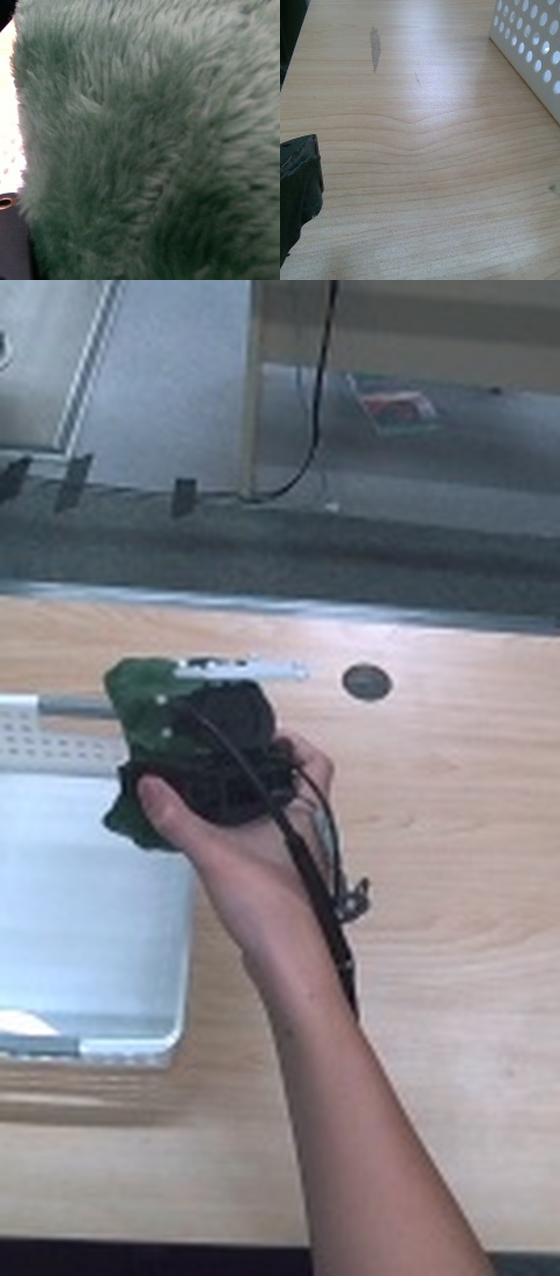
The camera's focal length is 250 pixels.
Input: The spot at column 12, row 152: how much farther than the spot at column 15, row 252? I need it in millimetres.
Output: The spot at column 12, row 152 is 210mm farther back.
Input: The spot at column 1, row 64: how much farther than the spot at column 8, row 231? I need it in millimetres.
Output: The spot at column 1, row 64 is 333mm farther back.
Input: Can you measure the spot at column 12, row 152 to the spot at column 1, row 64? I need it in millimetres.
Output: Looks like 206mm.
